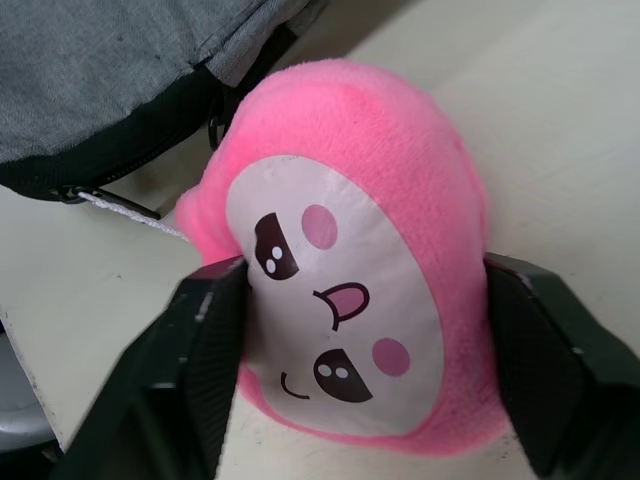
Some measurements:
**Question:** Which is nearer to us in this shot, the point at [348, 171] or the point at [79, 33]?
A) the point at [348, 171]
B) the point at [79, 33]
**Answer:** A

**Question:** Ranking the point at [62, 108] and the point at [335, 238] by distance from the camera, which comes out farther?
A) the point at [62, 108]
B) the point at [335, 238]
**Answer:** A

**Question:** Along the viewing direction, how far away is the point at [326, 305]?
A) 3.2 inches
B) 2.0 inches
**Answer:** A

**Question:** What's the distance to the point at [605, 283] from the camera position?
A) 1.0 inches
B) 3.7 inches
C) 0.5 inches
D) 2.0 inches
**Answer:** B

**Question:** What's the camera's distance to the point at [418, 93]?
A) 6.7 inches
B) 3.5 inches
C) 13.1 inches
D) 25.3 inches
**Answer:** B

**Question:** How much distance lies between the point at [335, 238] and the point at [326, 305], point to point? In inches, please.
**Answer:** 0.6 inches.

